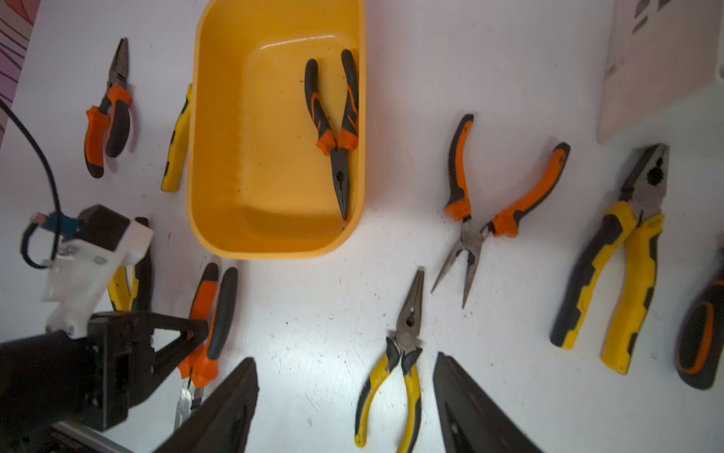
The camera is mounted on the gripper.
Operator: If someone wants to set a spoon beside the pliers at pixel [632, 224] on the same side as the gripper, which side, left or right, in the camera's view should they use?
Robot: Left
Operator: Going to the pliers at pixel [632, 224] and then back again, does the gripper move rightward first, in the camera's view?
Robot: Yes
